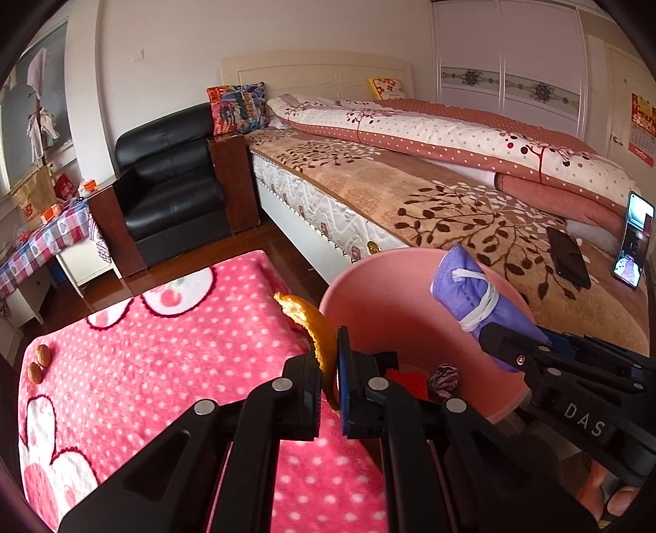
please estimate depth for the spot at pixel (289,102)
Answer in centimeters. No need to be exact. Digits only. 126
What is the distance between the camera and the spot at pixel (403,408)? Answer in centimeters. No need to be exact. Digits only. 7
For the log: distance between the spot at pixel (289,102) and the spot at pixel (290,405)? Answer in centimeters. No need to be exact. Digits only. 159
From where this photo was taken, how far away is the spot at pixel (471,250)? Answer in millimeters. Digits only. 331
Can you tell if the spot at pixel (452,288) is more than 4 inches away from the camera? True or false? true
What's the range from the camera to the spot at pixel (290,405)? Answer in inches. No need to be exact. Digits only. 3
